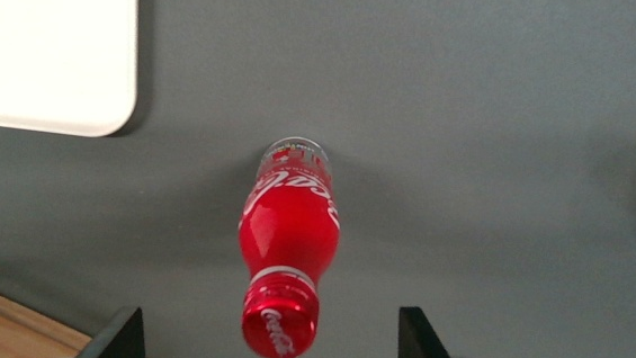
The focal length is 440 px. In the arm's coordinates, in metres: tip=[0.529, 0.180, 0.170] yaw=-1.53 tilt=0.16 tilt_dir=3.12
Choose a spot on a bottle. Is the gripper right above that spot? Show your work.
Bottle: at (289, 227)
Where the gripper would land: (266, 316)
Offset right in the picture ≈ 0.008 m
Offset up in the picture ≈ 0.015 m
Picture right, in the arm's axes = (cos(yaw), sin(yaw)) = (cos(-1.53), sin(-1.53)) = (0.041, -0.999)
Picture up, in the arm's axes = (-sin(yaw), cos(yaw)) = (0.999, 0.041)
Move = offset right · picture right + offset up · picture up = 0.008 · (0.041, -0.999) + 0.015 · (0.999, 0.041) = (0.015, -0.007) m
Target = tip + move = (0.529, 0.180) + (0.015, -0.007) = (0.544, 0.173) m
Length of the move = √(0.015² + (-0.007)²) = 0.017 m
Lined up (within 0.02 m)? 0.017 < 0.02, so yes
